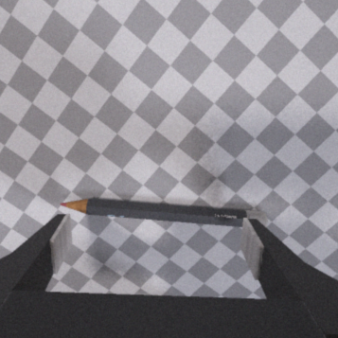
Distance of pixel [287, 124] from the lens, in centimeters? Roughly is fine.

About 14cm.

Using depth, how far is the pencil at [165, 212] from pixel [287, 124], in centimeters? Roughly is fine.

Somewhere around 7cm.

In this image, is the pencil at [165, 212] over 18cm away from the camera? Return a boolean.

False

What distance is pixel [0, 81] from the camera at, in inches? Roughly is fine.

Looks like 5in.

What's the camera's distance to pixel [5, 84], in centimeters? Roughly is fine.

Maybe 13cm.

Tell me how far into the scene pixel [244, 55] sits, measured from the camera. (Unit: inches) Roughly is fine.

About 5in.

